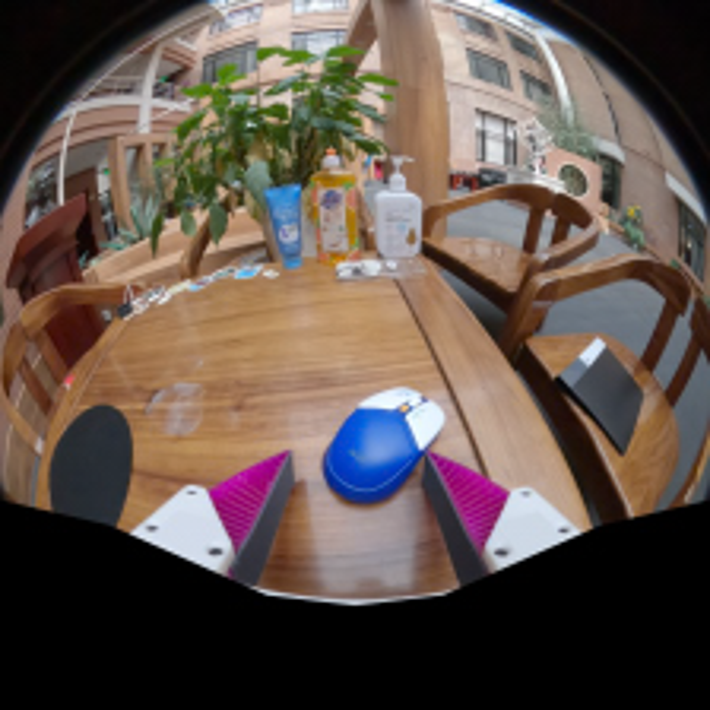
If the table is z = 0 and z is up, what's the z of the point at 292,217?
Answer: Its height is 0.096 m.
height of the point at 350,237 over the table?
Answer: Its height is 0.050 m.
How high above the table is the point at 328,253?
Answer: It's 0.021 m up.
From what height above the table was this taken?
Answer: The camera is at 0.196 m.
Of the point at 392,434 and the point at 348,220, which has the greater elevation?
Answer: The point at 348,220 is higher.
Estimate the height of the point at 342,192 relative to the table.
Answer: Its height is 0.135 m.
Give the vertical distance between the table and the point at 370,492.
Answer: Its height is 0.019 m.
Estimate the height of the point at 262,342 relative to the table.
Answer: Its height is 0.000 m.
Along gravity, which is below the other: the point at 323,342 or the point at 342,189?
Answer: It's the point at 323,342.
